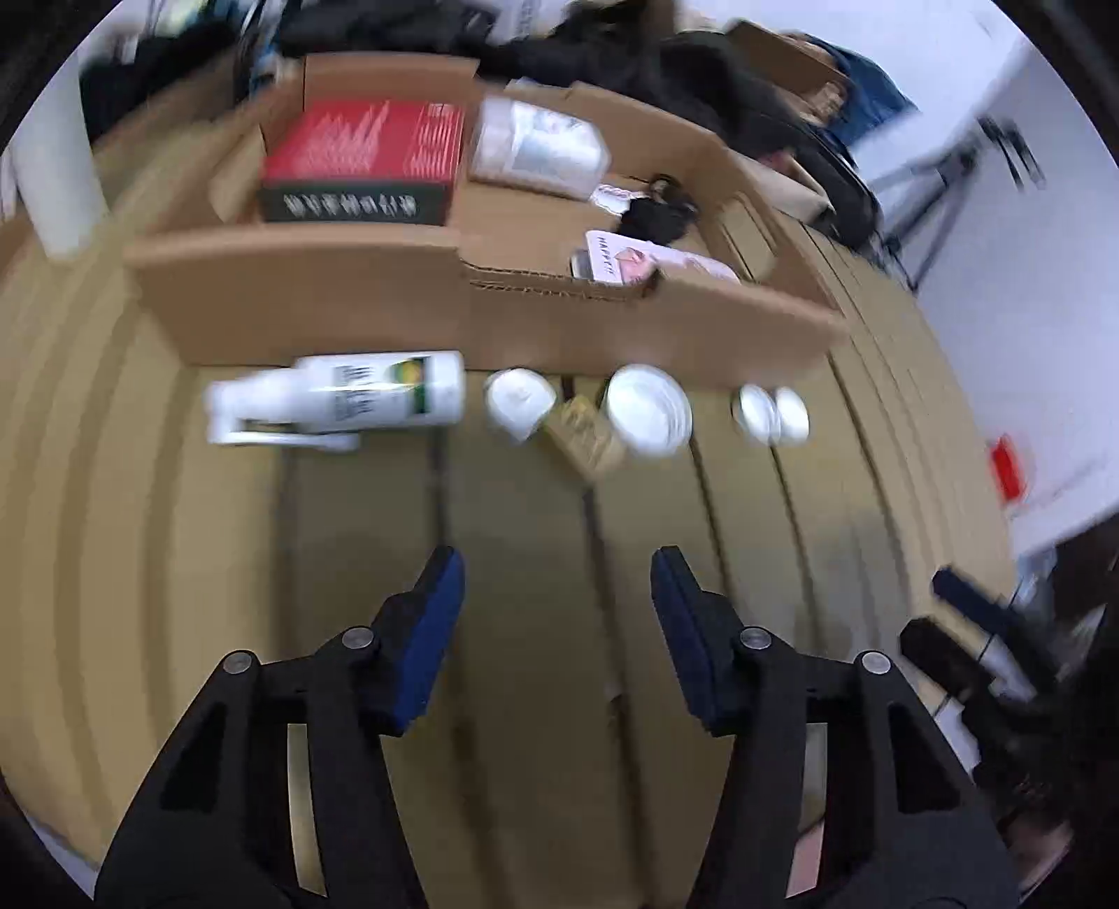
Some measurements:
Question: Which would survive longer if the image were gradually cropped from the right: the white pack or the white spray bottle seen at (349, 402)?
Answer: the white spray bottle

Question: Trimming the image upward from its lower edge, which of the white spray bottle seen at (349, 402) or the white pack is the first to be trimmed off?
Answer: the white spray bottle

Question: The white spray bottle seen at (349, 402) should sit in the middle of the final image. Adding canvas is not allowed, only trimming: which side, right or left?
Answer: right

